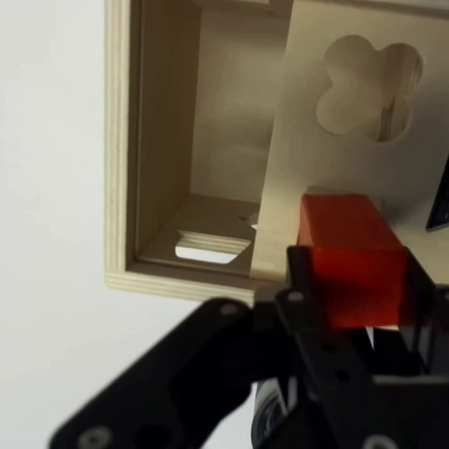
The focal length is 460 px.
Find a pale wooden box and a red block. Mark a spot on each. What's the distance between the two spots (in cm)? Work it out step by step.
Pale wooden box: at (222, 148), depth ≈ 31.8 cm
Red block: at (349, 237), depth ≈ 15.4 cm
Difference across the image ≈ 8.2 cm
Depth difference = 31.8 - 15.4 = 16.4 cm
Total distance = √(difference across the image² + depth difference²) = √(8.2² + 16.4²) = 18.3 cm
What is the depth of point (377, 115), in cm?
19.6
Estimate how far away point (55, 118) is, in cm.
32.4
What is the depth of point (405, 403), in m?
0.09
